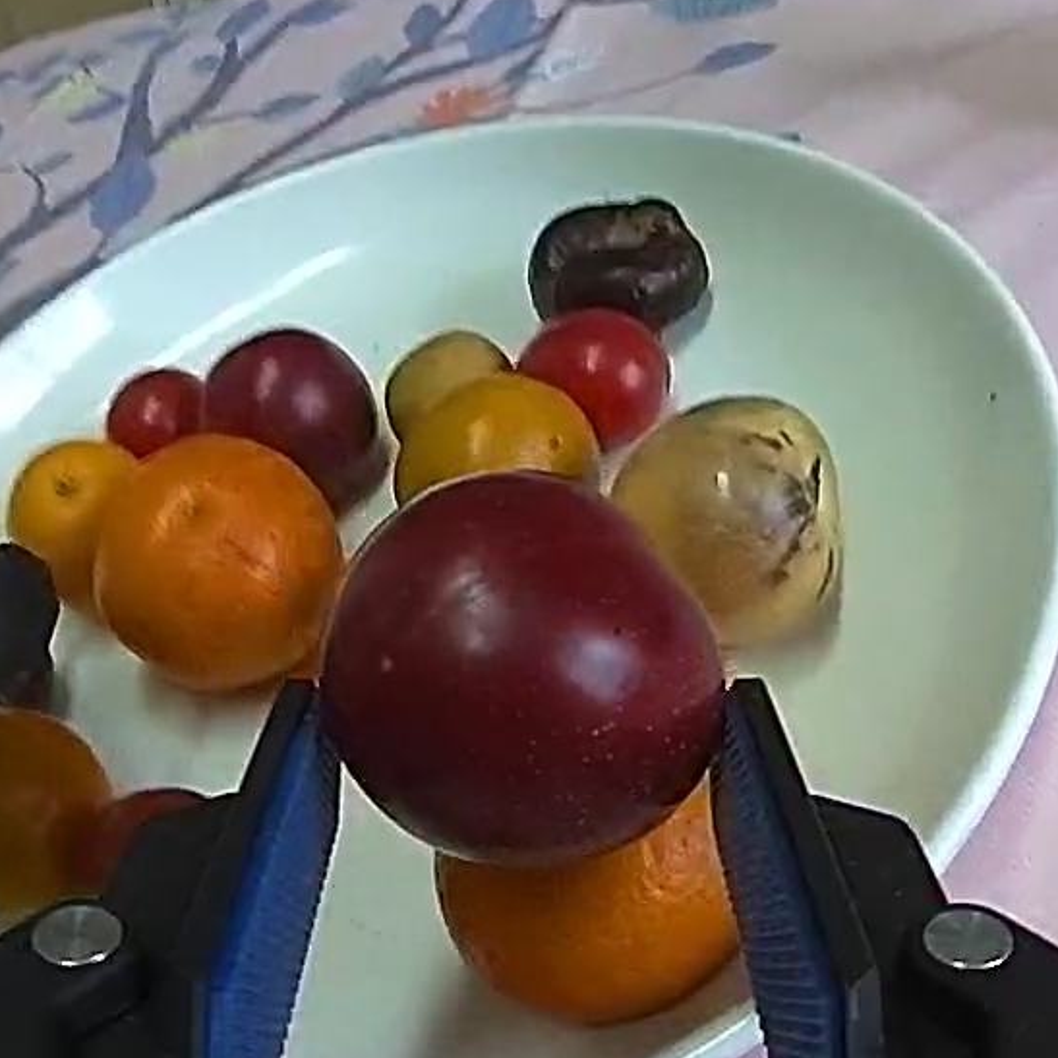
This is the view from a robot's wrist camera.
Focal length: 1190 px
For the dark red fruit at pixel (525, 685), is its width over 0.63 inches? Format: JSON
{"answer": true}
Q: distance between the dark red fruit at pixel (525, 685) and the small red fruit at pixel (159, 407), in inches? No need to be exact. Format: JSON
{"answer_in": 7}
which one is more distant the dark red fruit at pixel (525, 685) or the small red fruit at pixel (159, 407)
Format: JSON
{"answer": "small red fruit"}
